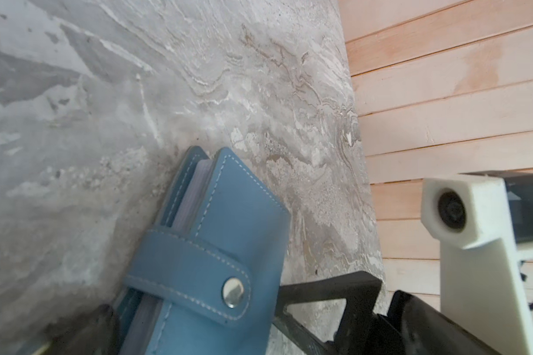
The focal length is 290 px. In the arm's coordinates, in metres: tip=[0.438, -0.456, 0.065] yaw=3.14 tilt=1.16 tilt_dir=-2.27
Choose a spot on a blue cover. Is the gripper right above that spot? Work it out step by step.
Blue cover: pixel (206, 347)
Going straight down, the gripper lands at: (209, 313)
Gap right in the image ≈ 0.004 m
Gap up in the image ≈ -0.011 m
Image right, in the arm's axes = (cos(yaw), sin(yaw)) = (cos(3.14), sin(3.14)) = (-1.000, 0.002)
Image up, in the arm's axes = (-sin(yaw), cos(yaw)) = (-0.002, -1.000)
Move = gap right × image right + gap up × image up = 0.004 × (-1.000, 0.002) + (-0.011) × (-0.002, -1.000) = (-0.004, 0.011) m
Goal = tip + move = (0.438, -0.456) + (-0.004, 0.011) = (0.434, -0.445) m
Length of the move = √((-0.004)² + 0.011²) = 0.012 m
Lined up (within 0.02 m)? 0.012 < 0.02, so yes
